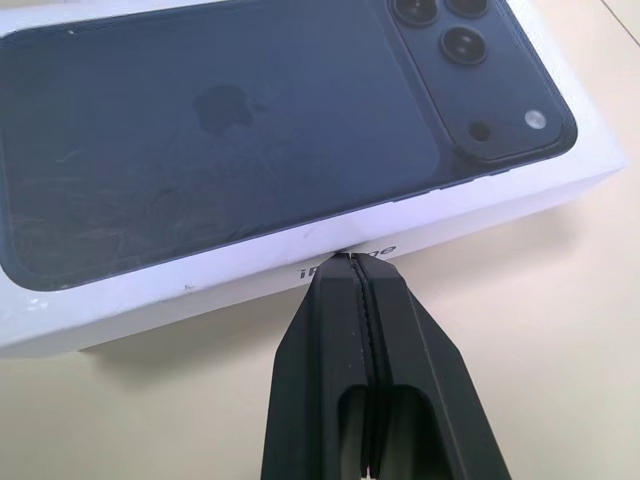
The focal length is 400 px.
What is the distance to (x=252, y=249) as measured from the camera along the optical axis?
91 millimetres

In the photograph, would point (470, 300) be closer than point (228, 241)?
No

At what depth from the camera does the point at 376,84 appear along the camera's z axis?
10.9 centimetres

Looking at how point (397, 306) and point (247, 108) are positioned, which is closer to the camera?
point (397, 306)

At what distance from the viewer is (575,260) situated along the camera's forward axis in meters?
0.157

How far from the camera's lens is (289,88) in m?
0.106

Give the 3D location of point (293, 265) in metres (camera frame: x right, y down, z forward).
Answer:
(-0.005, 0.006, 0.095)

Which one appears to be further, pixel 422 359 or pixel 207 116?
pixel 207 116

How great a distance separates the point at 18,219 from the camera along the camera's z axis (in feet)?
0.299

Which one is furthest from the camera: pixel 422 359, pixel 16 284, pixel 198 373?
pixel 198 373

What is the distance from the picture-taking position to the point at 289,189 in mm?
97

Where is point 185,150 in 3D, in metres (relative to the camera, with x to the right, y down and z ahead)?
(-0.032, -0.022, 0.098)

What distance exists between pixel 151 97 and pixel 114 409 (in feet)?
0.307

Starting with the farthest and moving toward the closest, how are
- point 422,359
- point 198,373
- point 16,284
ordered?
point 198,373
point 16,284
point 422,359

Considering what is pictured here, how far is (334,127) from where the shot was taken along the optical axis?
103mm

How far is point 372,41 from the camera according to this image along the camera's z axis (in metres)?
0.114

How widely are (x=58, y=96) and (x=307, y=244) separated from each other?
74mm

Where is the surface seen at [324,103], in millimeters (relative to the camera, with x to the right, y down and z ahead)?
(3, -37, 105)

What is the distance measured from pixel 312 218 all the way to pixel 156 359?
7.3 centimetres

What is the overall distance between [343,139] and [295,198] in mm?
21

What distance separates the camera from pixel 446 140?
10.7cm

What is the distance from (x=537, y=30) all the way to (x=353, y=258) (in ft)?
0.326

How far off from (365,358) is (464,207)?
5.6 centimetres
